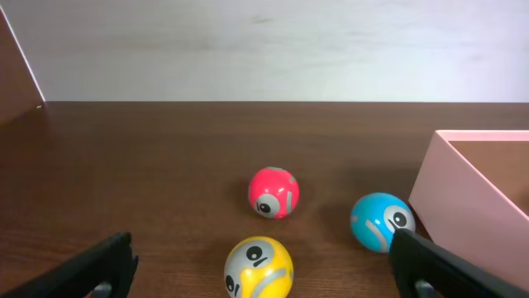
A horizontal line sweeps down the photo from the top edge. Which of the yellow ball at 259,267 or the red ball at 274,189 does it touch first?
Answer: The red ball.
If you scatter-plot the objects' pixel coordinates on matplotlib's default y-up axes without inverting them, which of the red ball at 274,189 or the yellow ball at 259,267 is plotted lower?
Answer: The red ball.
